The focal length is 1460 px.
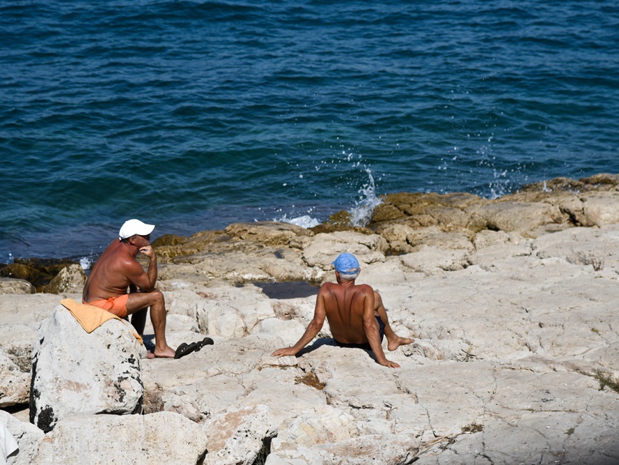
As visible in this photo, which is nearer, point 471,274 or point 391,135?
point 471,274

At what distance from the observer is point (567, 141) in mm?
36921

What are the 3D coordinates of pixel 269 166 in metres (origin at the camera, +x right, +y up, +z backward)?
(-0.93, 1.55, -34.24)

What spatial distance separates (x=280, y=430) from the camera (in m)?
11.4

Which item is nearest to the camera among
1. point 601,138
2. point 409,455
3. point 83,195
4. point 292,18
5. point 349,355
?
point 409,455

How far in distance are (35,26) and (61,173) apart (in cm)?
1608

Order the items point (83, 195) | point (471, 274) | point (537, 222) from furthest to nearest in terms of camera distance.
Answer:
point (83, 195) > point (537, 222) > point (471, 274)

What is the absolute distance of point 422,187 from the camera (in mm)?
31987

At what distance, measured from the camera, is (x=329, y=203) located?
30426 millimetres

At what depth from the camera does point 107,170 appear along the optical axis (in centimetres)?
3328

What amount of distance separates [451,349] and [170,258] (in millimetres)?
10237

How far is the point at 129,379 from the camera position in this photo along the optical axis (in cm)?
1151

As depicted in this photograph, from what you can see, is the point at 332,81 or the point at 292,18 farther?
the point at 292,18

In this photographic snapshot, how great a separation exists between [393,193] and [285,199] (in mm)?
2486

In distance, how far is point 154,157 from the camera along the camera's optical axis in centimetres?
3457

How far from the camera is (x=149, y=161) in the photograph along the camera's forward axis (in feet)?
112

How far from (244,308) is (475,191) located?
14864mm

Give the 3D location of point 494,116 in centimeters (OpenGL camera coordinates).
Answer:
(496, 311, -3910)

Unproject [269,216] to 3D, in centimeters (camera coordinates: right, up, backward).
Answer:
(-82, 32, -2956)

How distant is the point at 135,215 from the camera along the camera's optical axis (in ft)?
99.7

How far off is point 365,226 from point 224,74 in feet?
57.9

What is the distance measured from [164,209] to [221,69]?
1366 cm
